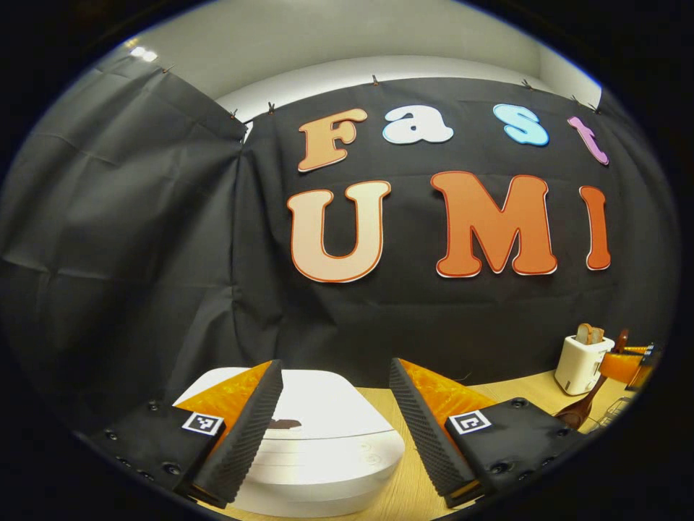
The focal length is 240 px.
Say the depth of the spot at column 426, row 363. ~591 mm
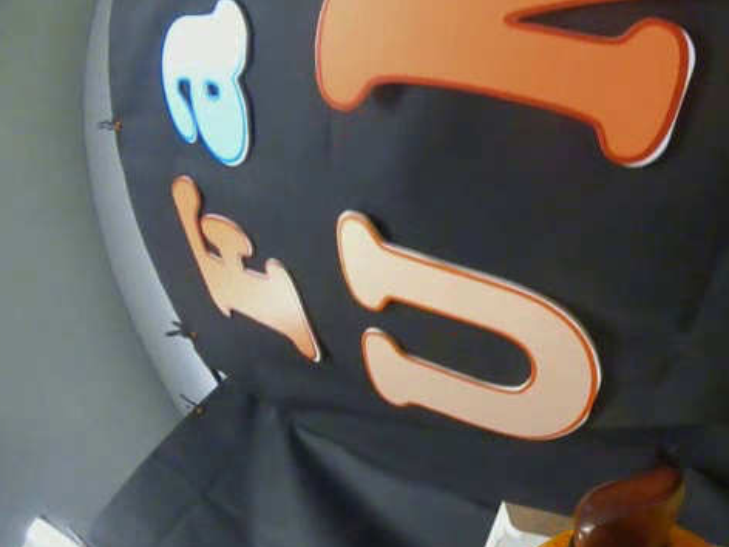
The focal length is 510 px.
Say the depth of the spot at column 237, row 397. ~1207 mm
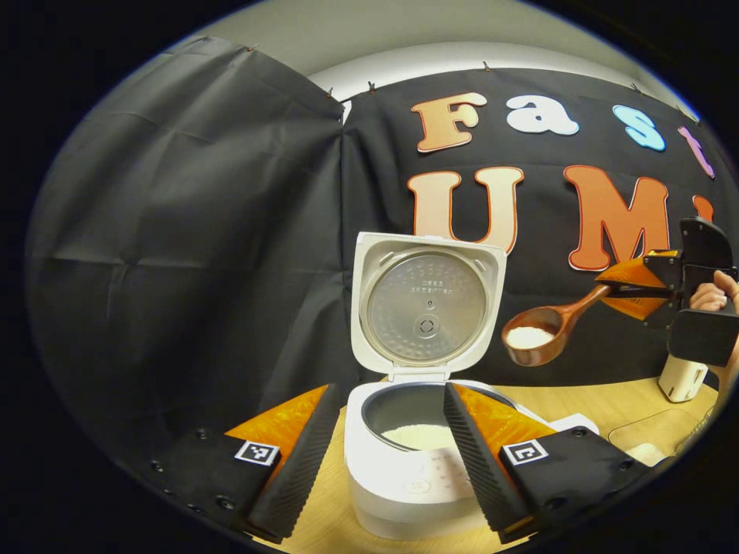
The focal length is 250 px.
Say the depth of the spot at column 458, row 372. ~676 mm
